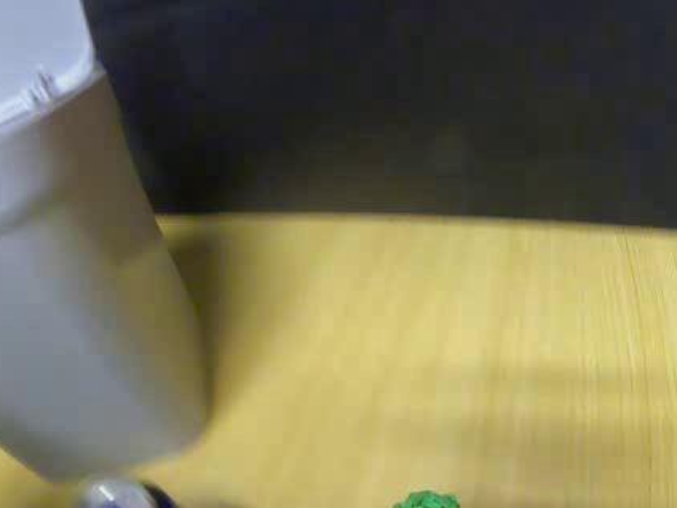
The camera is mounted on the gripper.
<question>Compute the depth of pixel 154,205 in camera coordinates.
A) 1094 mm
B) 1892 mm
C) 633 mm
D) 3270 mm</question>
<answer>C</answer>
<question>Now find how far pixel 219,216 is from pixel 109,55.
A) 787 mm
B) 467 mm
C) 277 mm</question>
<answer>C</answer>
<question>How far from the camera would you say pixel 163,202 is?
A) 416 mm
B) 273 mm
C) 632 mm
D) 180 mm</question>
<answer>C</answer>
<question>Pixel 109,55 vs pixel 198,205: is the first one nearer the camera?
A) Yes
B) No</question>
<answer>A</answer>
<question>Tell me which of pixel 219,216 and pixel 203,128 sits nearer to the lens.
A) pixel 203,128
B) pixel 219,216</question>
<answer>A</answer>
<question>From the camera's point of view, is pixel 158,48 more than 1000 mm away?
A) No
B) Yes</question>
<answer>A</answer>
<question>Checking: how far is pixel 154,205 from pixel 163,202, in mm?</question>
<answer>14 mm</answer>
